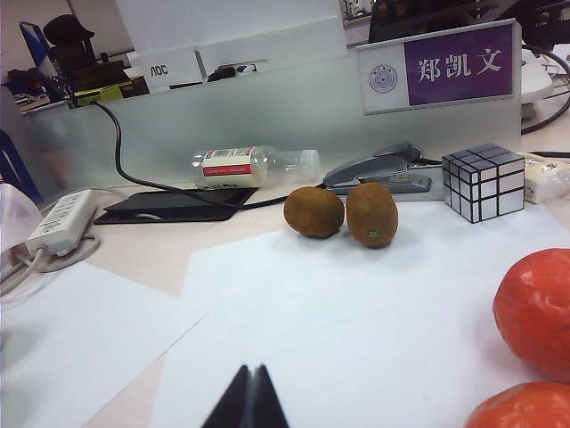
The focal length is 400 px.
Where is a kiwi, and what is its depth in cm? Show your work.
Position in the image: (313, 209)
Opposite edges: (285, 201), (342, 222)
Apparent size = sqrt((342 - 285)^2 + (222 - 201)^2) = 61 px
Actual size ≈ 7.0 cm
Distance = focal length * actual size / apparent size = 400 * 7.0 / 61 = 45.9 cm
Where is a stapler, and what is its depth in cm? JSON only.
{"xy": [398, 167], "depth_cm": 49.9}
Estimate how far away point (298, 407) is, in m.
0.275
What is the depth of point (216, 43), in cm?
77.6
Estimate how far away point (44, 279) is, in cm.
53.7
